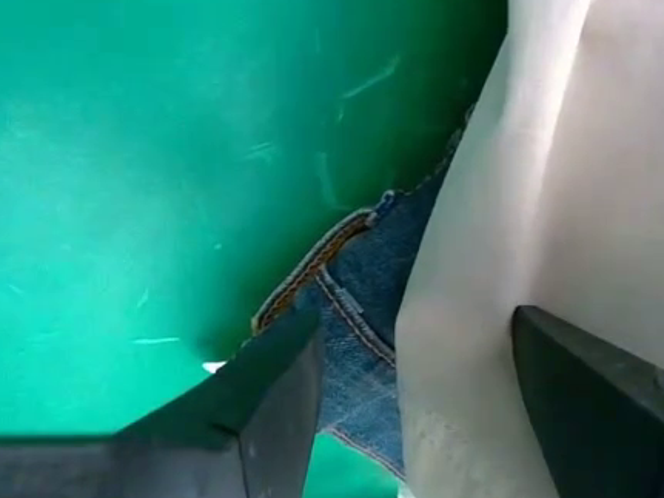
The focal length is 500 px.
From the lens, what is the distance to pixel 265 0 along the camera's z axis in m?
0.106

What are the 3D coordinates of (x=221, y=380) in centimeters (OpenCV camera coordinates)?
(-1.6, 1.9, 7.3)

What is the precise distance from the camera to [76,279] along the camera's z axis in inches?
5.28

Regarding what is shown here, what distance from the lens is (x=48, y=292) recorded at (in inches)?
5.26

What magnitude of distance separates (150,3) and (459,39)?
7.1 centimetres

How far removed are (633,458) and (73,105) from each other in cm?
11.9

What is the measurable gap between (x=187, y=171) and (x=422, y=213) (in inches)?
2.46

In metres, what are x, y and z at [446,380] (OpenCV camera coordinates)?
(0.026, 0.030, 0.112)

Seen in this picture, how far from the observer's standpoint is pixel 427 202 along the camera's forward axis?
0.137 m

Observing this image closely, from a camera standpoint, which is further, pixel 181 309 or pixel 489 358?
pixel 181 309

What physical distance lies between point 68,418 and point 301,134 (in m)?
0.119

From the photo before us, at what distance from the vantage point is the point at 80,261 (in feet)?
0.430

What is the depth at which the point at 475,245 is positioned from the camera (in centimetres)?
10.7

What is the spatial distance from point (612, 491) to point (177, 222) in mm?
111

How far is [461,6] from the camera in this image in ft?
0.387

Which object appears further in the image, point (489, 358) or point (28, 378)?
point (28, 378)

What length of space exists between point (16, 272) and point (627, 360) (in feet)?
0.443

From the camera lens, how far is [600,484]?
0.070 meters

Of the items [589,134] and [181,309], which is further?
[181,309]

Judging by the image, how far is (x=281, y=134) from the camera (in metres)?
0.125

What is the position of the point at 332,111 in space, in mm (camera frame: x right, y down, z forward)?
(0, -34, 125)
